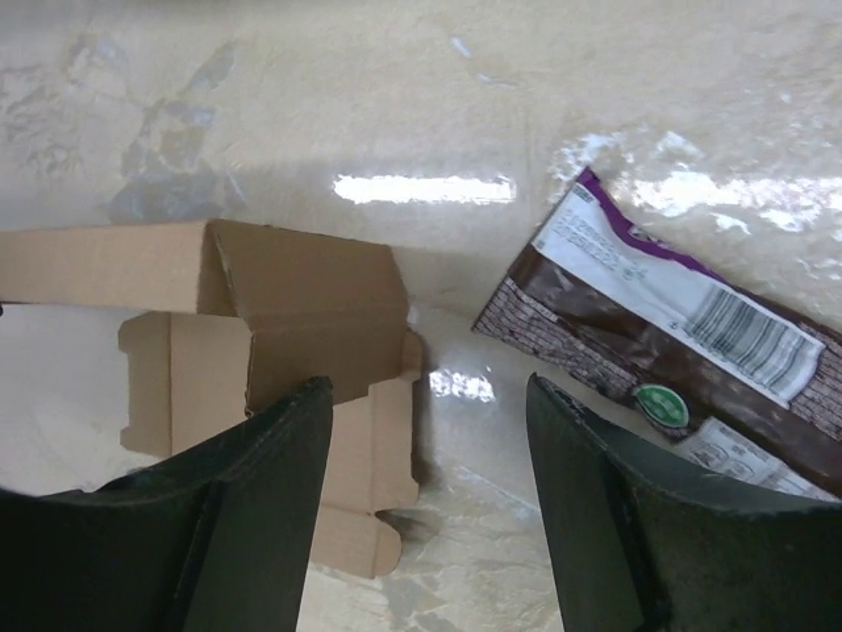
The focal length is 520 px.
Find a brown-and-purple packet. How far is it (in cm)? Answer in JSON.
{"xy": [726, 369], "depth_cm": 13.2}
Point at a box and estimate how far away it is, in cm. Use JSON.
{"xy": [258, 308], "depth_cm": 12.9}
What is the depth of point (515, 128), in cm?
17.1
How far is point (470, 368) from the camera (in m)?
0.189
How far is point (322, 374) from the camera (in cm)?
15.4
